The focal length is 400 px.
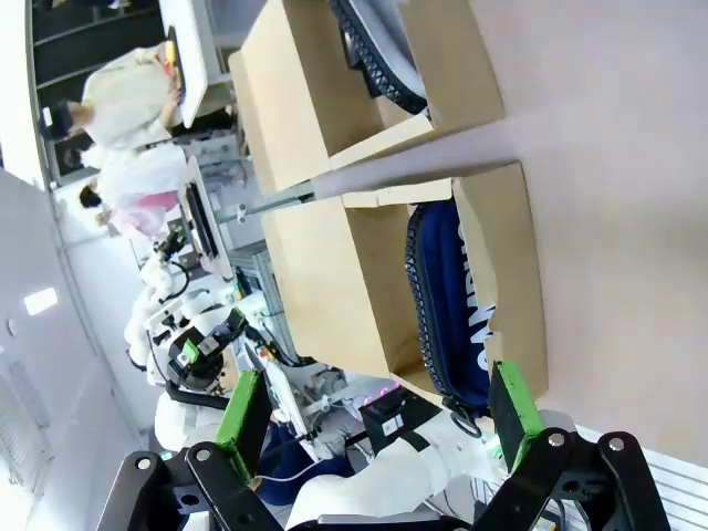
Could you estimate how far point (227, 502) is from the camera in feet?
0.260

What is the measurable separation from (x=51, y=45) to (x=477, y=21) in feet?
18.989

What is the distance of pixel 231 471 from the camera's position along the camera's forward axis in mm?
89

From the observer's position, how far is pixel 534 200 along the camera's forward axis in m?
0.303

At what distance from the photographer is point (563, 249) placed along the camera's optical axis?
11.60 inches

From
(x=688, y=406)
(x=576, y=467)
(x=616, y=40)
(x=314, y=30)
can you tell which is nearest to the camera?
(x=576, y=467)

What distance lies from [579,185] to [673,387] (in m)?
0.177

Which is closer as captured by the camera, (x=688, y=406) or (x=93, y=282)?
(x=688, y=406)

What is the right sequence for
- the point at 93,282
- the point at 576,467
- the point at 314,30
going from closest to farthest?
the point at 576,467
the point at 314,30
the point at 93,282

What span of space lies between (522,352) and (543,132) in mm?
179

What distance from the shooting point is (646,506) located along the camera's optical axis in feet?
0.204

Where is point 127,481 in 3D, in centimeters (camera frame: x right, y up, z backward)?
(-5.7, -5.2, -8.0)

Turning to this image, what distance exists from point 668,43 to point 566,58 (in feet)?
0.266

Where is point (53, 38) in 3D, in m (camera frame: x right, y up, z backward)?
(-3.861, 3.015, -3.486)

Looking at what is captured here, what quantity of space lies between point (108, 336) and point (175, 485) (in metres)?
5.413

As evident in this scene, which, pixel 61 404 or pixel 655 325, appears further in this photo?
pixel 61 404

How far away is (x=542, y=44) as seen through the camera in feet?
0.804

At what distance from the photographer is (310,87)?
368 millimetres

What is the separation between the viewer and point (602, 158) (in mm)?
243

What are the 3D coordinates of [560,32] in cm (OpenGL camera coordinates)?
(14.9, 17.4, -23.0)

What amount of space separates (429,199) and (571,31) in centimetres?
16.8

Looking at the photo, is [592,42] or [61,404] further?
[61,404]

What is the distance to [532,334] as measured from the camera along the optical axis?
0.320m
